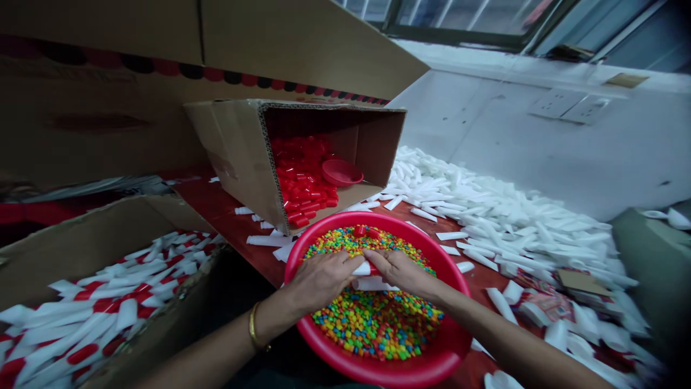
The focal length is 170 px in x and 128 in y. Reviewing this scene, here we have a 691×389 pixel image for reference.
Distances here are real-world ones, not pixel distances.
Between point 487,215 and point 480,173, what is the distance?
0.313 metres

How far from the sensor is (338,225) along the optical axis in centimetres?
41.2

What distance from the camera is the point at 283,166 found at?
0.443 metres

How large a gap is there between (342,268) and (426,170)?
0.771 metres

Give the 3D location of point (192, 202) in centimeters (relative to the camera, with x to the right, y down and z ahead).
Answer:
(-42.0, 3.2, 48.8)

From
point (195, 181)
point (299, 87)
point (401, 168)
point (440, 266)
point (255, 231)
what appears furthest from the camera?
point (401, 168)

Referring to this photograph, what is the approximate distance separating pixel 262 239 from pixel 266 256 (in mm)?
53

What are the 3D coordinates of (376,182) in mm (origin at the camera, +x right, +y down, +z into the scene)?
(133, -54, 584)

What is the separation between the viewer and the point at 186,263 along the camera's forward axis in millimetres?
594

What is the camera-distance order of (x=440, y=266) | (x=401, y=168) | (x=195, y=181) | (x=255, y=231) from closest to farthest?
1. (x=440, y=266)
2. (x=255, y=231)
3. (x=195, y=181)
4. (x=401, y=168)

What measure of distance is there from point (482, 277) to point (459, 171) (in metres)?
0.550

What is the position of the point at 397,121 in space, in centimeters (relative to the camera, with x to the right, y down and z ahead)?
(15.6, -25.2, 44.1)

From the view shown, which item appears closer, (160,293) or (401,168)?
(160,293)

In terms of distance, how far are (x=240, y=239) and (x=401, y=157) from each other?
0.786 metres

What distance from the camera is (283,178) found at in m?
0.425

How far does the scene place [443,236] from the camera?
0.573 metres

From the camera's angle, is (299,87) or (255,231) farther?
(299,87)

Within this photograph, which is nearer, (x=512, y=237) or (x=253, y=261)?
(x=253, y=261)

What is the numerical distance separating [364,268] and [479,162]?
35.22 inches

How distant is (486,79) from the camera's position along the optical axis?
0.602 metres

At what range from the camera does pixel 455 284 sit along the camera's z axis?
32.6cm

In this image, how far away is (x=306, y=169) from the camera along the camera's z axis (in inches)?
22.01

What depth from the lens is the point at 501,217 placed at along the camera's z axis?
634 mm
